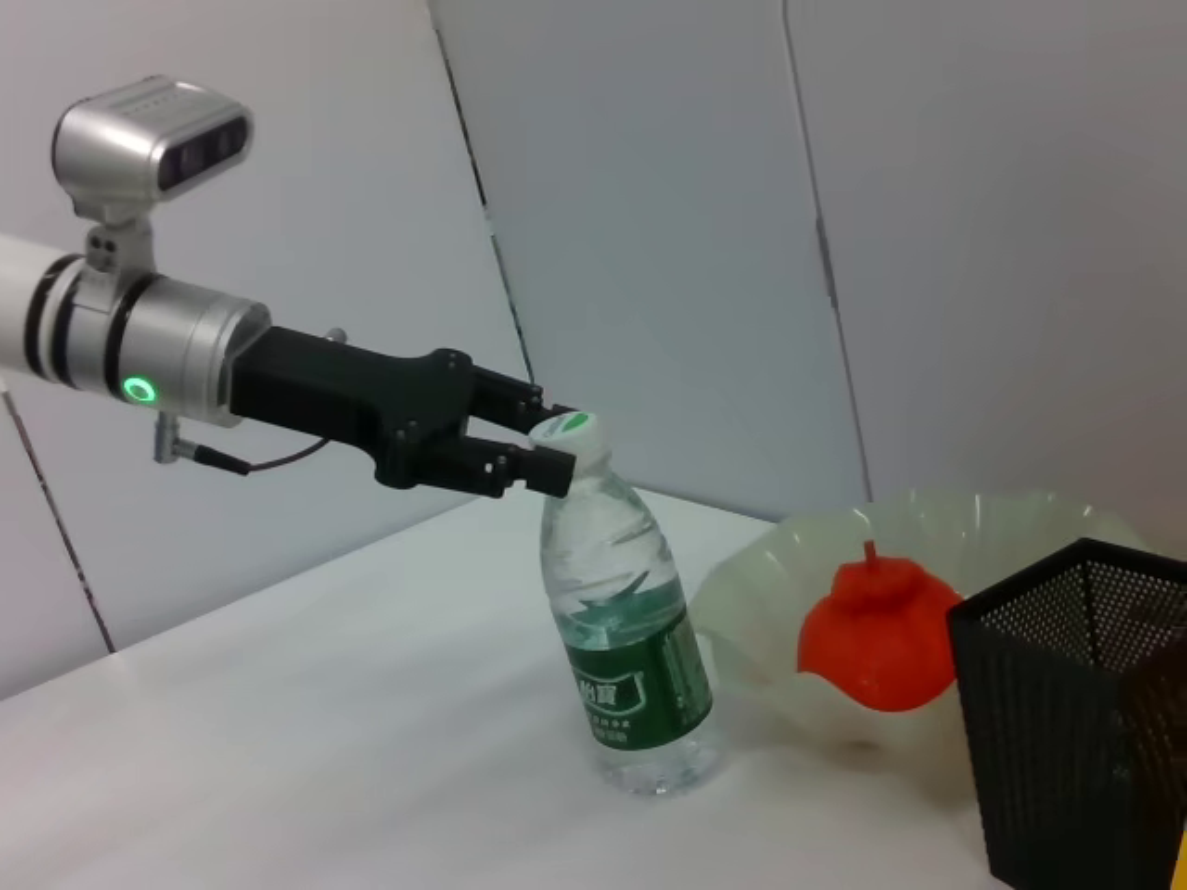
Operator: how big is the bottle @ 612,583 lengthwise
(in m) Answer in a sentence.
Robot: Physically, the bottle @ 612,583 is about 0.182 m in length.
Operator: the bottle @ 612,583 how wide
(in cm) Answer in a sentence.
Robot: From the image, the width of the bottle @ 612,583 is estimated at 5.8 cm.
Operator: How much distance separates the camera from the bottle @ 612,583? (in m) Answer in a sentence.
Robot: From the lens, the bottle @ 612,583 is about 0.491 m away.
